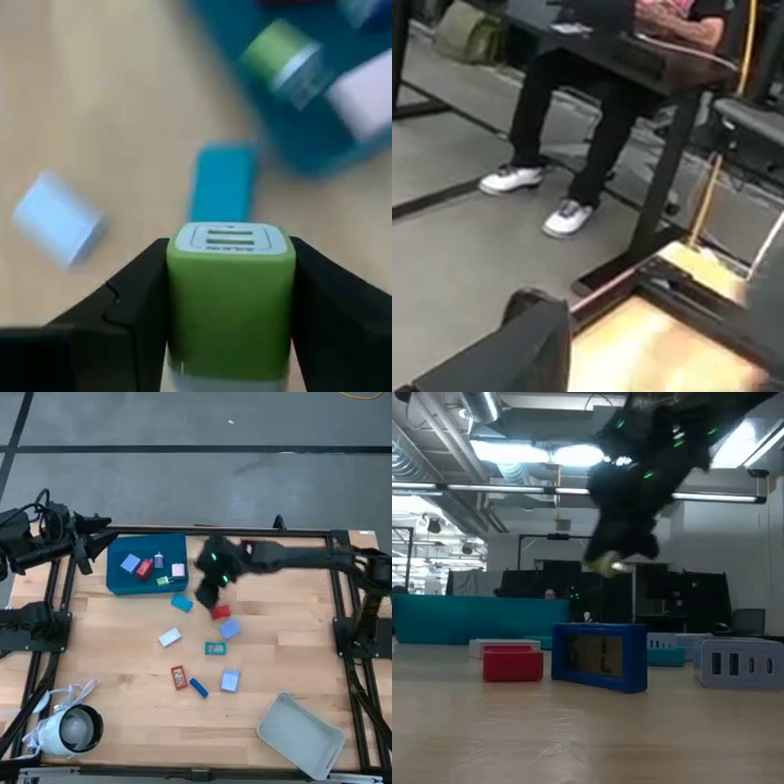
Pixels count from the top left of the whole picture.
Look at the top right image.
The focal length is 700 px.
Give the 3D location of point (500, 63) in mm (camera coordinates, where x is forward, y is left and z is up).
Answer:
(4275, 516, 800)

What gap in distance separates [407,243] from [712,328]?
5.811ft

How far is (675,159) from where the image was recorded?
255.3 cm

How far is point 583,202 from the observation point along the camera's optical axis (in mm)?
2859

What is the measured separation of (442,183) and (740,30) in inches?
53.26

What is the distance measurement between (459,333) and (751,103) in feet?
3.947

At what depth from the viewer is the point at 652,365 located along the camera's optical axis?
30.20 inches

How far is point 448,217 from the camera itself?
105.17 inches

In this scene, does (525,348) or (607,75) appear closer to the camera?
(525,348)

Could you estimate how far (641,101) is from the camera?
8.603ft

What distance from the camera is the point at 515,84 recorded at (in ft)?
13.740

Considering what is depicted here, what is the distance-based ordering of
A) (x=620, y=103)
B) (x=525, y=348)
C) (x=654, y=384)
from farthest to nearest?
(x=620, y=103) → (x=654, y=384) → (x=525, y=348)

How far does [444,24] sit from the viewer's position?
4263 mm

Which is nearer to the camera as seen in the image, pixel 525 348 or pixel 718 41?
pixel 525 348

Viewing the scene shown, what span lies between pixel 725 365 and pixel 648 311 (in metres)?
0.119

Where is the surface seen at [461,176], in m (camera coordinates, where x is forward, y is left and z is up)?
(2.989, 0.522, 0.080)

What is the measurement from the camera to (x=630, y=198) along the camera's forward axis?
3.193 meters
